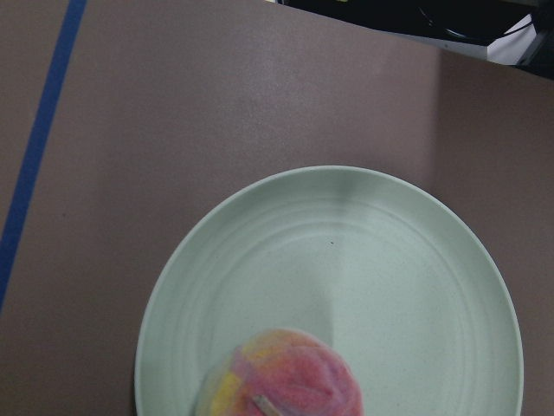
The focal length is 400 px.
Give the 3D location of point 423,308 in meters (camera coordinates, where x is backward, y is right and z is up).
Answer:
(-0.260, 0.095, -0.066)

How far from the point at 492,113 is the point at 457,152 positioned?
0.04 metres

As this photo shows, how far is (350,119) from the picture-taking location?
0.914 feet

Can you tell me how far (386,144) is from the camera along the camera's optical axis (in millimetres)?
281

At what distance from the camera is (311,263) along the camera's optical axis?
0.828 ft

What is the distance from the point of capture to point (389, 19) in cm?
39.2

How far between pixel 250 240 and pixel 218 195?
37 millimetres

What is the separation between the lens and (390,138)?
282 millimetres

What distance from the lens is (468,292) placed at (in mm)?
258

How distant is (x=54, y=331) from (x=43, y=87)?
14.6cm

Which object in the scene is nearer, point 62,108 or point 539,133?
point 62,108

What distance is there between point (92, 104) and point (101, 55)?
0.03 meters

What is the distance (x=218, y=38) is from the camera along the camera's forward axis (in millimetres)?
269

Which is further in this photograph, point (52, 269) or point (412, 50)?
point (412, 50)

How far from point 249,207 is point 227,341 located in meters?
0.08

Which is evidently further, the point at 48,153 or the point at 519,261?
the point at 519,261

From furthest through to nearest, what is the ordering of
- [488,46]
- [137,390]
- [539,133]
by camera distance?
[488,46] > [539,133] > [137,390]

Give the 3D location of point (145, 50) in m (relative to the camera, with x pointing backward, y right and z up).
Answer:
(-0.258, -0.085, 0.101)

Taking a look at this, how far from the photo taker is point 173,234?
245mm

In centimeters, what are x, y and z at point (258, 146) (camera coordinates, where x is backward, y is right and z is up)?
(-26.4, -1.2, 3.9)

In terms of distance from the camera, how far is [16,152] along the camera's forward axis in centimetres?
23.5

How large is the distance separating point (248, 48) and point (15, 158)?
0.16 meters

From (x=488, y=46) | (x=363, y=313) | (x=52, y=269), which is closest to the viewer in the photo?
(x=52, y=269)
